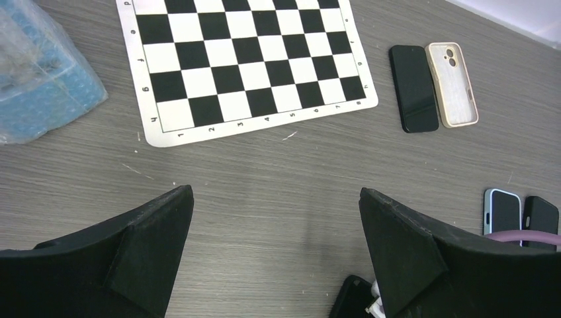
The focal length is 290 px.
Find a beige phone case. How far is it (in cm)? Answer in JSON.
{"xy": [446, 63], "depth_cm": 50.5}
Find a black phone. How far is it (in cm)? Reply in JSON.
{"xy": [355, 298], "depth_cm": 37.6}
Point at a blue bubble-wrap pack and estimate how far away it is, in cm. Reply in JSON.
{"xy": [51, 86], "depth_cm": 25.1}
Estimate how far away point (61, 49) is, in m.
0.24
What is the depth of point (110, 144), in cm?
31.8
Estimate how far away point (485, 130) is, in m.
0.52
